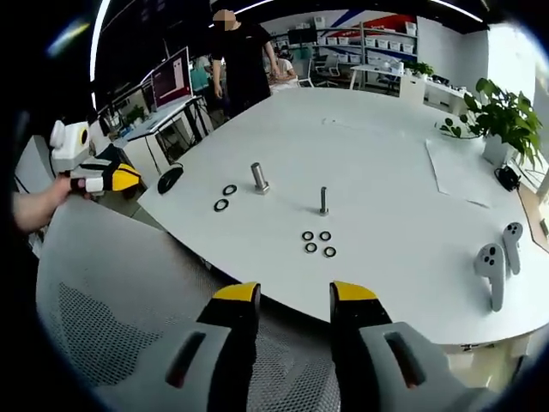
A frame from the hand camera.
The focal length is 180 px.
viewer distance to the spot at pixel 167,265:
0.26 m.
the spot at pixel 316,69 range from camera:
3.79 m.
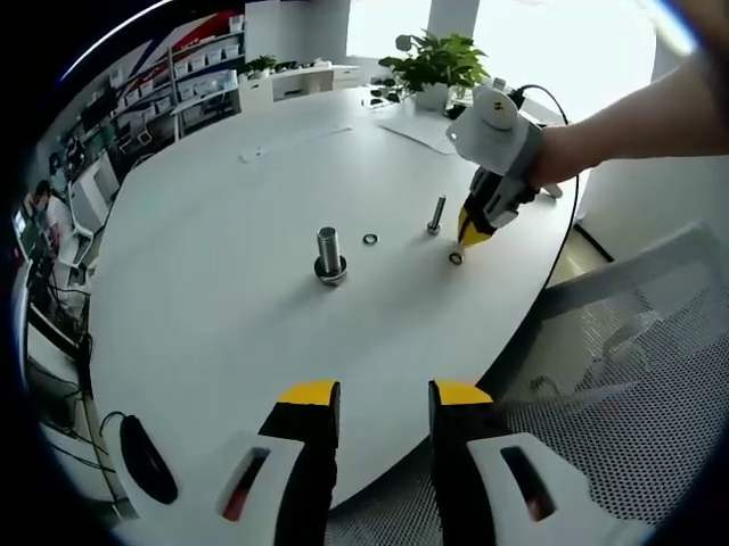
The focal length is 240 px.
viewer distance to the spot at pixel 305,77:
2.60 m.
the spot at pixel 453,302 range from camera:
0.26 m.
